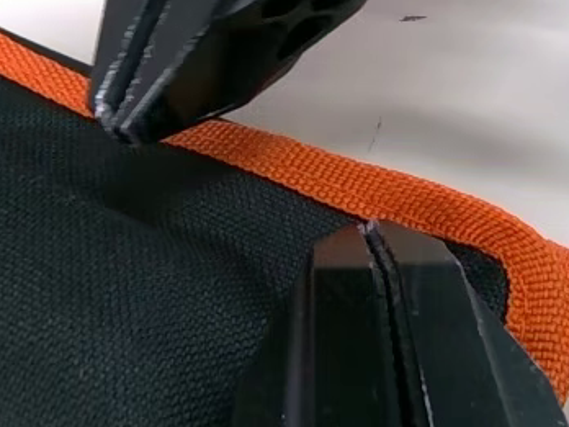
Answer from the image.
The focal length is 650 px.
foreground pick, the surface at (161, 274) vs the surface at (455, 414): The surface at (455, 414)
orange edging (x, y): (331, 177)
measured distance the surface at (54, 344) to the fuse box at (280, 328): Not in this picture
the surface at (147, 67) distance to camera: 0.081 m
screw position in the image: Not visible
